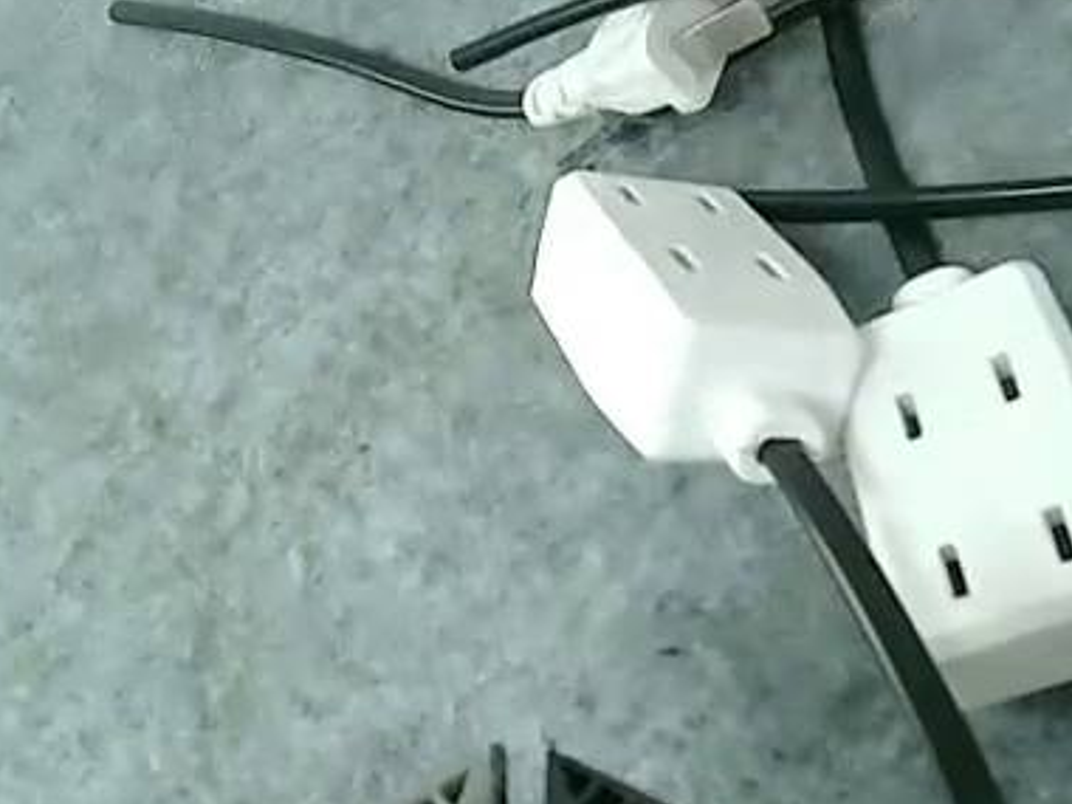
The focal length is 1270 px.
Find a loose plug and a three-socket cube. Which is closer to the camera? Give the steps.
Loose plug: pixel (647, 66), depth ≈ 19.3 cm
Three-socket cube: pixel (689, 314), depth ≈ 15.2 cm
Compare the depths: 15.2 < 19.3
Closer: three-socket cube
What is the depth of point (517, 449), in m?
0.204
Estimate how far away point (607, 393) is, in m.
0.165
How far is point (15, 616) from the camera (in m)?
0.248
